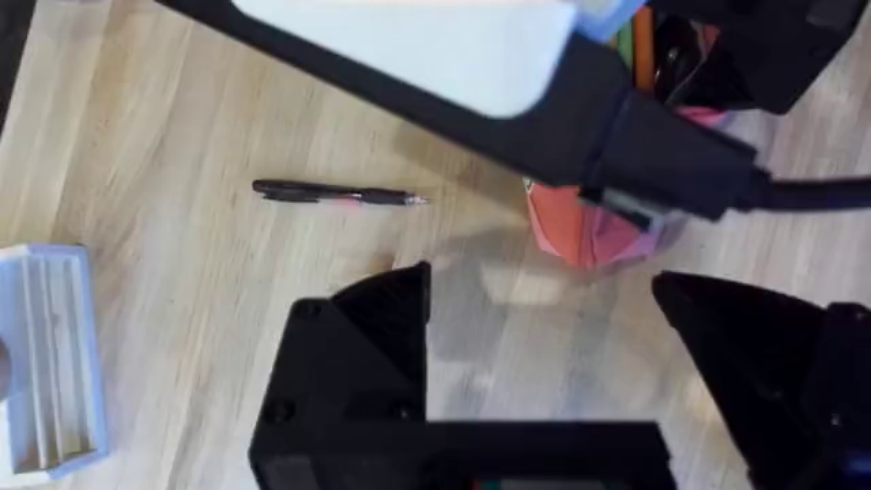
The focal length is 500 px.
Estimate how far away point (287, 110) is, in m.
0.401
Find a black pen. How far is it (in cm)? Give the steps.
Location: (340, 195)
Endpoints: (253, 190), (418, 195)
Apparent span = sqrt((418 - 253)^2 + (195 - 190)^2) = 165 px
Physical span: about 13.3 cm
Distance from the camera = focal length * physical span / apparent span = 500 * 13.3 / 165 = 40.3 cm
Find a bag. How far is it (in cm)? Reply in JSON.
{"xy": [585, 227], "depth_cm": 28.5}
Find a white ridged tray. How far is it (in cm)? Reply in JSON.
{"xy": [49, 361], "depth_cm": 40.2}
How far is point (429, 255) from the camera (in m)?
0.366
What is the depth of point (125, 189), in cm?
43.2
